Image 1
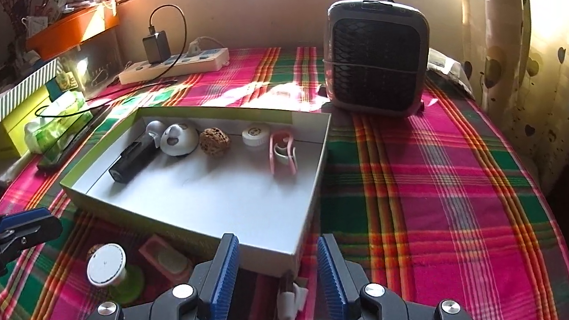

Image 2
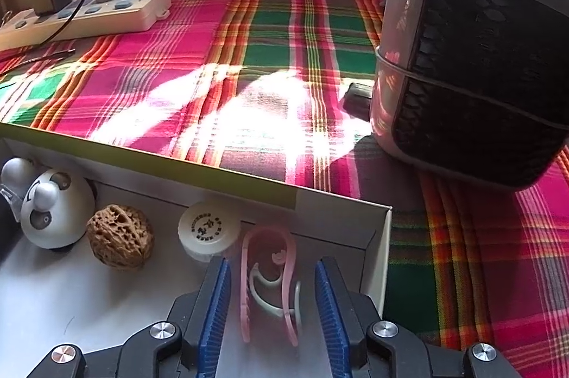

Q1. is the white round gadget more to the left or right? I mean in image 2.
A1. Left.

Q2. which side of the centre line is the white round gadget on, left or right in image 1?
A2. Left.

